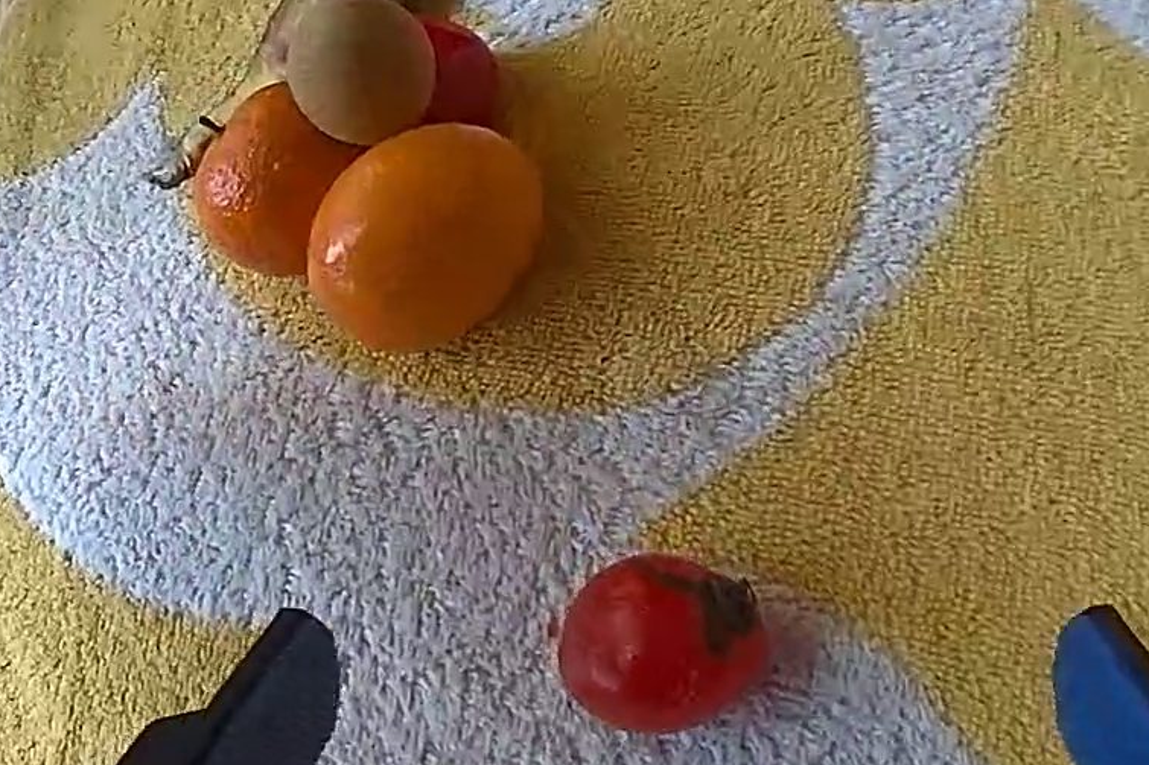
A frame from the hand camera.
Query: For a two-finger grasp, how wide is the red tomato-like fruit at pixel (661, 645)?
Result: My estimate is 3.0 cm.
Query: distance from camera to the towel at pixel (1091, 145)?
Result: Its depth is about 16.7 cm.
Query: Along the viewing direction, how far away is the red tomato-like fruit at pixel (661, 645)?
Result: The camera is 12.4 cm from the red tomato-like fruit at pixel (661, 645).
